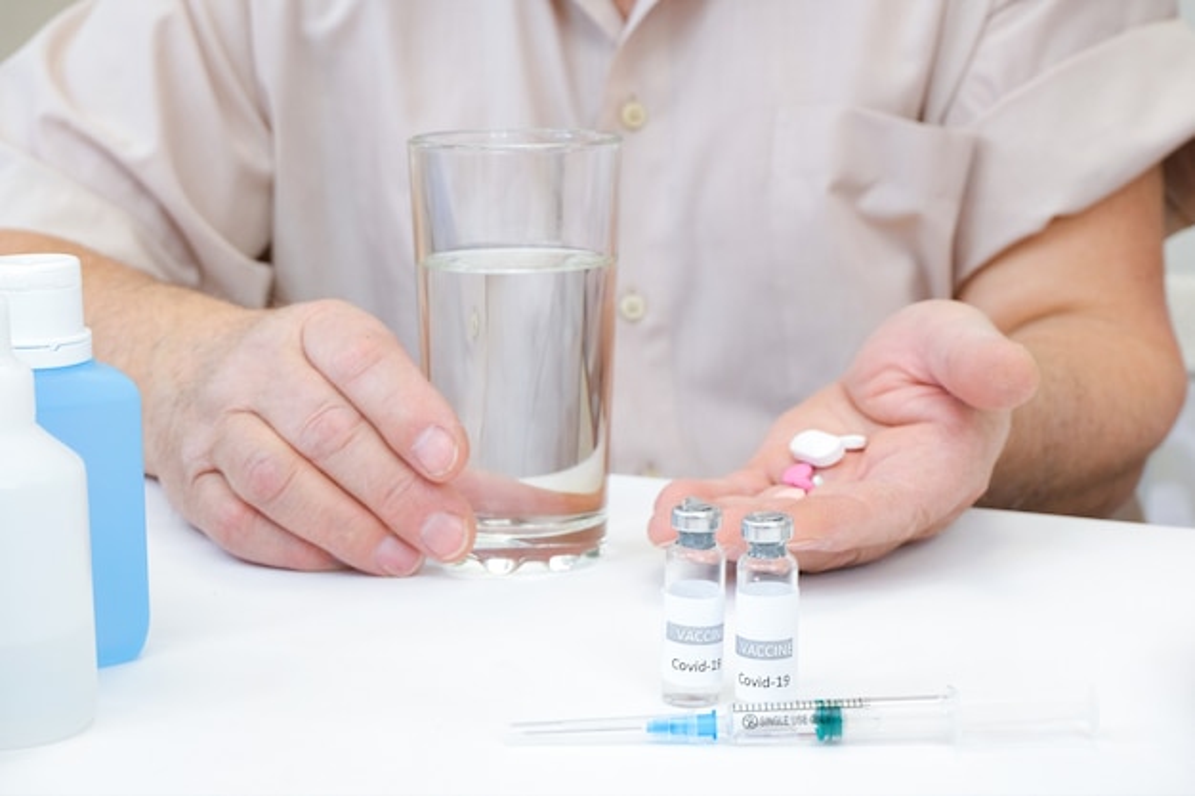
How wide is the glass vial @ (693,607) where the fingers would close on it?
The glass vial @ (693,607): about 17mm.

what is distance of the syringe barrel to the camera
Its depth is about 699mm.

How far should the jaws open to grab the glass of water @ (524,329)?
61mm

Which item takes up more length in the real world, the syringe or the glass vial @ (693,607)?
That's the syringe.

